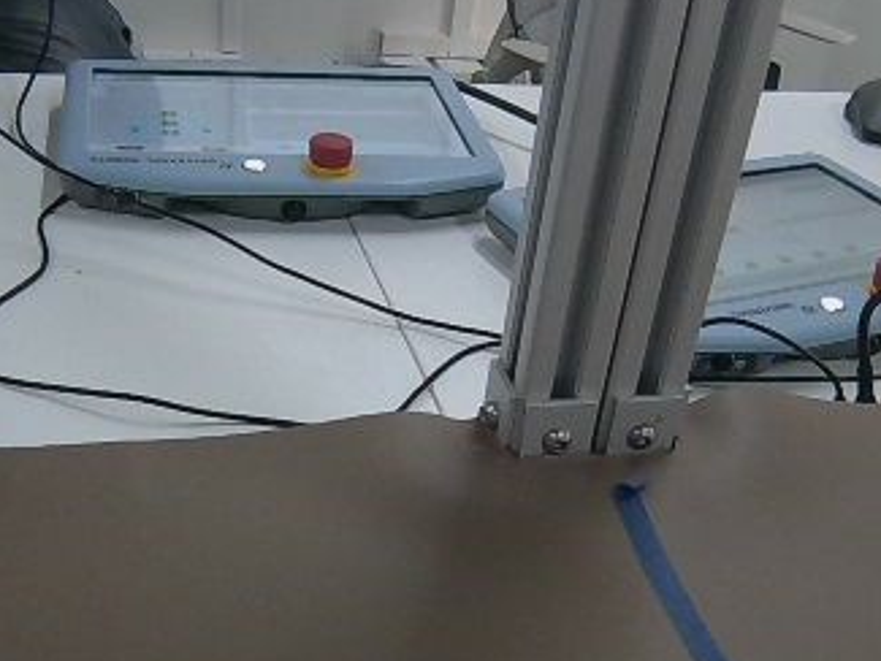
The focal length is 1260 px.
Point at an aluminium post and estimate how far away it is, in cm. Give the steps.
Location: (627, 136)
Opposite edges: (542, 108), (745, 146)
Apparent span = √((745 − 542)² + (146 − 108)²) = 207 px
Physical span ≈ 6.4 cm
Distance from the camera = focal length × physical span / apparent span = 1260 × 6.4 / 207 = 39.0 cm
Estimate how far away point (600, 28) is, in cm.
36.2
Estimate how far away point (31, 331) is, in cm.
68.3
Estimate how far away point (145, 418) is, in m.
0.626
